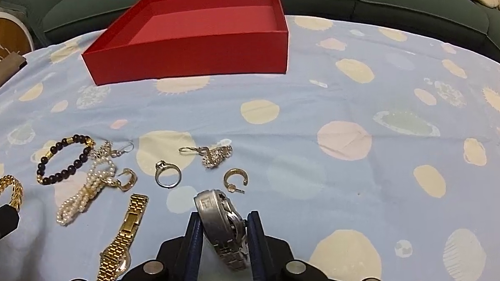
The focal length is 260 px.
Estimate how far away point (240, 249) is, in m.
0.123
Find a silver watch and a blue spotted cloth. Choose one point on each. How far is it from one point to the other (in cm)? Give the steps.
Silver watch: at (225, 231), depth: about 11.2 cm
Blue spotted cloth: at (368, 182), depth: about 16.6 cm
Difference across the image: about 10.7 cm
Depth difference = 16.6 - 11.2 = 5.4 cm
Distance = sqrt(difference across the image^2 + depth difference^2) = sqrt(10.7^2 + 5.4^2) = 12.0 cm
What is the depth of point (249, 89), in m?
0.249
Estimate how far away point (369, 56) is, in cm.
27.2
